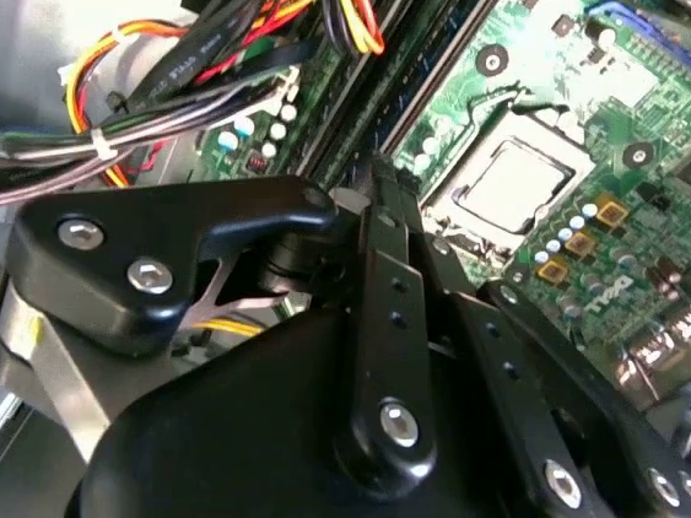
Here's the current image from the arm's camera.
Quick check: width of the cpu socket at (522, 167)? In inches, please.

2.2

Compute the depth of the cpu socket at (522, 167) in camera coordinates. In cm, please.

19.4

